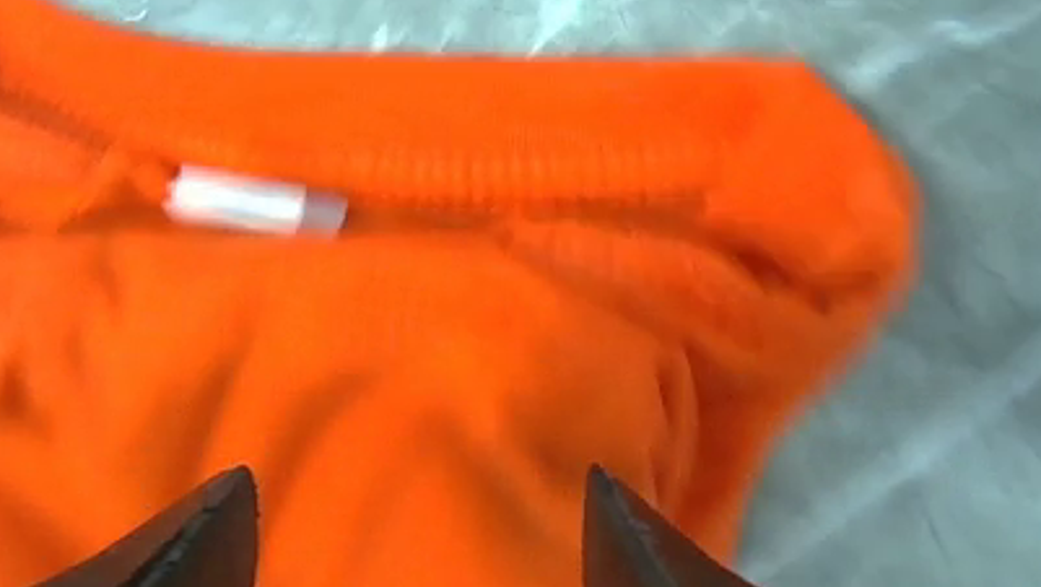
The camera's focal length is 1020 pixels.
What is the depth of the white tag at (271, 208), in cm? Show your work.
Actual size ≈ 3.4 cm
Edges: (169, 190), (343, 222)
Size in the image = √((343 - 169)² + (222 - 190)²) = 177 px
Depth = focal length · actual size / size in the image = 1020 · 3.4 / 177 = 19.6 cm
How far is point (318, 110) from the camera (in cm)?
19.8
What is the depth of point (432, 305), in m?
0.183
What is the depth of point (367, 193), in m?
0.196
